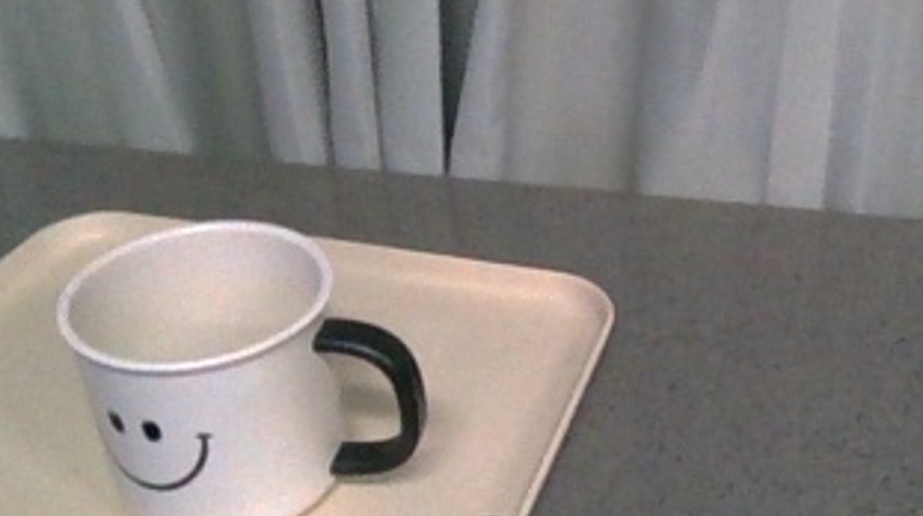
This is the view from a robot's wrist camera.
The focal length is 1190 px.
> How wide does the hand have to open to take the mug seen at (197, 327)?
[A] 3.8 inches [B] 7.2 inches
[A] 3.8 inches
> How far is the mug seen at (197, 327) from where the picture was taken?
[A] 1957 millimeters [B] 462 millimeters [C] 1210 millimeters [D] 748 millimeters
[B] 462 millimeters
